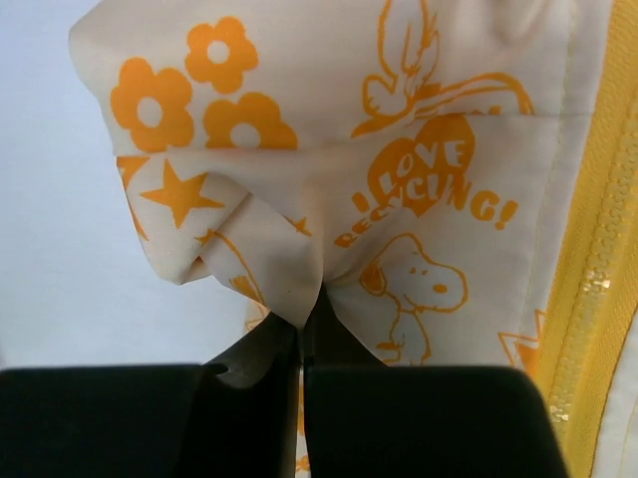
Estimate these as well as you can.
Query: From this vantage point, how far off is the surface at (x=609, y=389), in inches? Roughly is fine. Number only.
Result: 5
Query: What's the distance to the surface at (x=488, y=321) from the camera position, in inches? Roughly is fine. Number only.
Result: 5
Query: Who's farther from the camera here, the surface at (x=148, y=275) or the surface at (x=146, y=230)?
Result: surface at (x=148, y=275)
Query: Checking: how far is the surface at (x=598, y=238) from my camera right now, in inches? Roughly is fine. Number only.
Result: 5
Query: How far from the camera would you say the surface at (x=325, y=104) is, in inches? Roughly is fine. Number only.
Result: 4
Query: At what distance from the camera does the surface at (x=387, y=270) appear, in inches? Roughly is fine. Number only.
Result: 5
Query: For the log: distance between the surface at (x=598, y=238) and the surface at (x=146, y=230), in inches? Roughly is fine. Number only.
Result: 5
